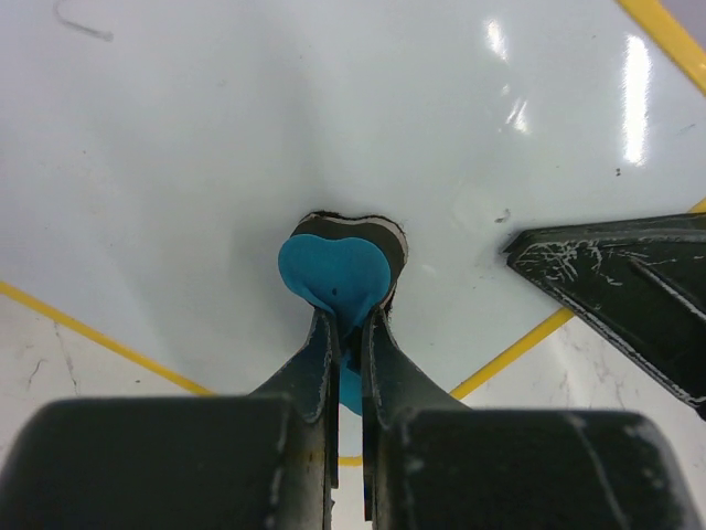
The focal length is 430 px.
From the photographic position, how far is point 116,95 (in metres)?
0.13

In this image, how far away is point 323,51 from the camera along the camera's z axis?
11.9 centimetres

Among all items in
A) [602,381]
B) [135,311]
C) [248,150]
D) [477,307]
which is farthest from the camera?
[602,381]

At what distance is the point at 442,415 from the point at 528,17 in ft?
0.36

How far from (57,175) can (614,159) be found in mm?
180

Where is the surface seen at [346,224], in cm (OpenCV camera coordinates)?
(-0.4, -1.3, 13.2)

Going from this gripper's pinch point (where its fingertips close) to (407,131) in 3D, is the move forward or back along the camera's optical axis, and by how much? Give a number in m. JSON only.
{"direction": "back", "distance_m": 0.021}

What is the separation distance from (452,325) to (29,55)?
16.1cm

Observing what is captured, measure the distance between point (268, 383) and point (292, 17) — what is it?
95 millimetres

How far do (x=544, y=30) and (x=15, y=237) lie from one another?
196mm

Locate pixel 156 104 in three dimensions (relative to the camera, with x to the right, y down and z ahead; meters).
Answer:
(-0.062, -0.049, 0.131)

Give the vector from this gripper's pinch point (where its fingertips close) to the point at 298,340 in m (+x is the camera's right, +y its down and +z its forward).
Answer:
(-0.023, 0.011, 0.026)

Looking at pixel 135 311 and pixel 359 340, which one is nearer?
pixel 359 340

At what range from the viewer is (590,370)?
0.36 meters

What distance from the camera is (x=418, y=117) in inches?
4.96

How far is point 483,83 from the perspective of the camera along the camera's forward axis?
11.9cm

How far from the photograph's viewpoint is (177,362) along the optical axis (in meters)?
0.20

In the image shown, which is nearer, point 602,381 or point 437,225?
point 437,225

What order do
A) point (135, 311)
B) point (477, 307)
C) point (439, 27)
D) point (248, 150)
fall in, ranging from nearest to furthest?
point (439, 27) → point (248, 150) → point (477, 307) → point (135, 311)

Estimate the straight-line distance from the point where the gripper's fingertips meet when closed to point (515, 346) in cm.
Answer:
6.5

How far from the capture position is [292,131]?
13.2 cm

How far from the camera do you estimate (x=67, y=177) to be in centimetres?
14.8

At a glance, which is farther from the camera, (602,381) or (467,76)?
(602,381)

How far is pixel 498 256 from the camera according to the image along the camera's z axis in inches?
5.79

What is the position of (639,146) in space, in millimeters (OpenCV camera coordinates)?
(80, -34, 122)

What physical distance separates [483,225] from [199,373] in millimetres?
144

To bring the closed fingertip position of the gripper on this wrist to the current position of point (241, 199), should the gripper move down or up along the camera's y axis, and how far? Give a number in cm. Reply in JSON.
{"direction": "up", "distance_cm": 4.1}
